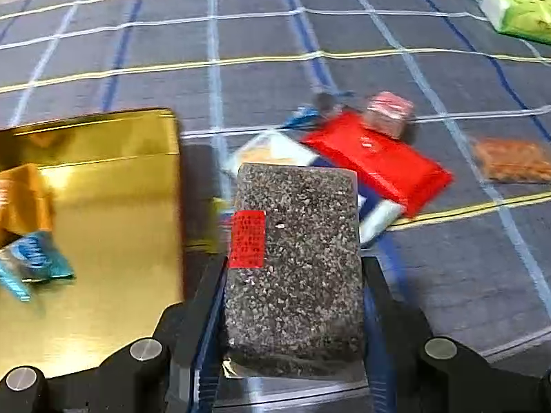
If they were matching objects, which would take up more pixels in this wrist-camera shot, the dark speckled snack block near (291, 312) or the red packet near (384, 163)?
The dark speckled snack block

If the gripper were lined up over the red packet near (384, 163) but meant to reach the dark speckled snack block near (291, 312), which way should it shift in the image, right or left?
Left

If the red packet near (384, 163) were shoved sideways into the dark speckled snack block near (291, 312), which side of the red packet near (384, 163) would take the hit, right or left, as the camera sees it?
Left

